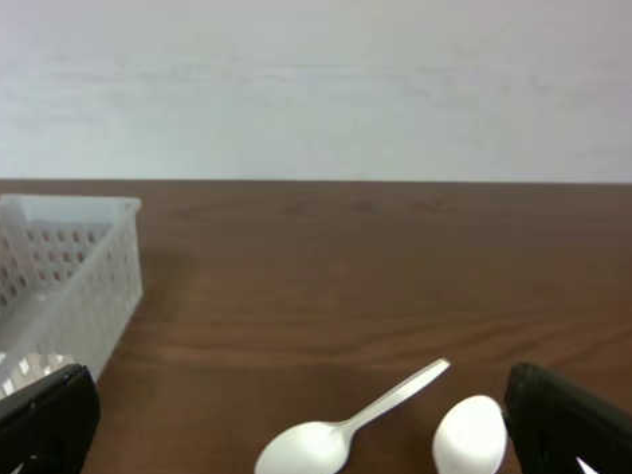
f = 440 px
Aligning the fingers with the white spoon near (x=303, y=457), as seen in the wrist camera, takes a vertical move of 0.154 metres down.
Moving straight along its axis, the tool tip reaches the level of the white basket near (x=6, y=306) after 0.233 metres.
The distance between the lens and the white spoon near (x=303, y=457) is 0.259 metres.
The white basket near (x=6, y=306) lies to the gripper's left.
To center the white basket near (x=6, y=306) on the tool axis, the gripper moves 0.242 metres left and 0.130 metres down.
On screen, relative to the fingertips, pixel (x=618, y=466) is lower.
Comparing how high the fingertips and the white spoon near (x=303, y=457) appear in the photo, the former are higher.
